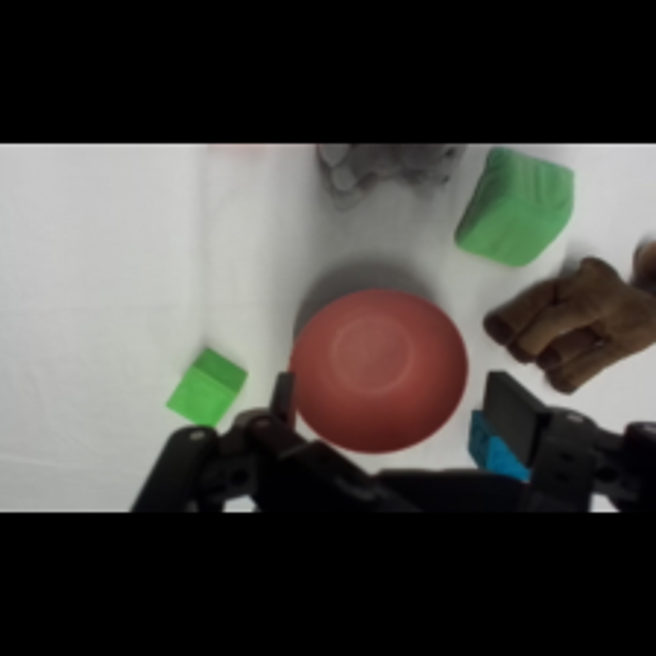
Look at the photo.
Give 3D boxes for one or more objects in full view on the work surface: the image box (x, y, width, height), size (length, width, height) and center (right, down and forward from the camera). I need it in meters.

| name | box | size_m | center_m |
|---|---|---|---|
| green block | [457, 149, 117, 117] | [0.095, 0.078, 0.050] | [0.176, -0.111, 0.335] |
| green block | [167, 348, 82, 80] | [0.063, 0.056, 0.051] | [-0.129, 0.065, 0.392] |
| red bowl | [290, 290, 179, 164] | [0.174, 0.171, 0.054] | [0.052, 0.044, 0.381] |

